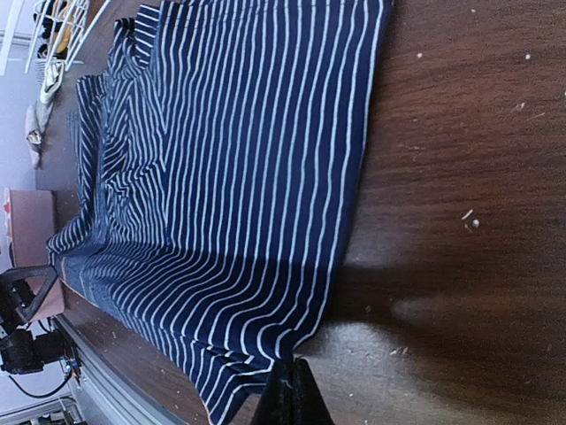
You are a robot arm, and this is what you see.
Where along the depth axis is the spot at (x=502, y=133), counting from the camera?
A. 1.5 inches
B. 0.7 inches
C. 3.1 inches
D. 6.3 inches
C.
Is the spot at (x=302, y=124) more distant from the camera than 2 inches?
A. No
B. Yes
B.
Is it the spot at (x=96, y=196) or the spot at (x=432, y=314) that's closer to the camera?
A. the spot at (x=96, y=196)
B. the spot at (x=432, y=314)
B.
